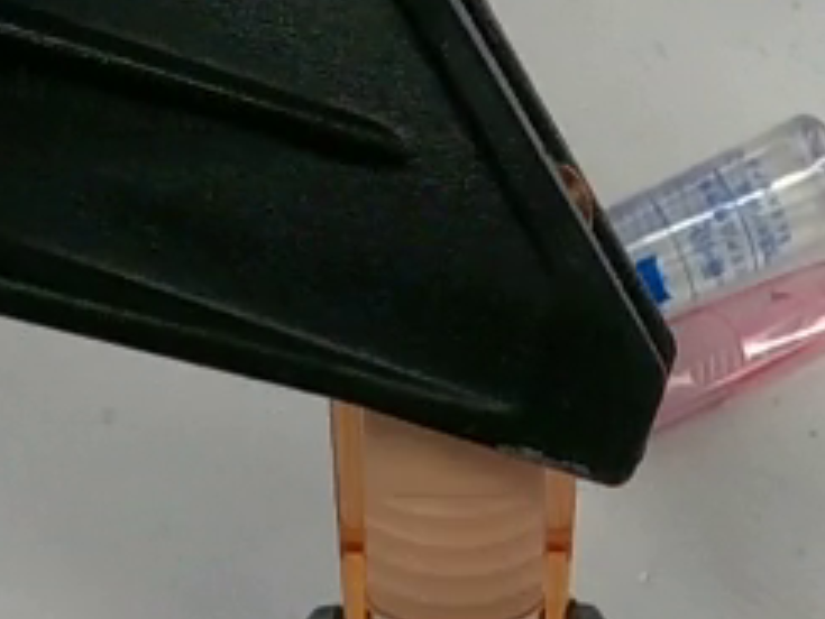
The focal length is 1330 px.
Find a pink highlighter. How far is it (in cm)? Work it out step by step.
Location: (779, 324)
Edge pixels: (733, 295), (768, 372)
Apparent span = √((768 - 733)² + (372 - 295)²) = 85 px
Actual span ≈ 2.2 cm
Distance from the camera = focal length × actual span / apparent span = 1330 × 2.2 / 85 = 34.4 cm
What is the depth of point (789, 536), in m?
0.33
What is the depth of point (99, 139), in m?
0.12
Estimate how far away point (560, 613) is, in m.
0.14
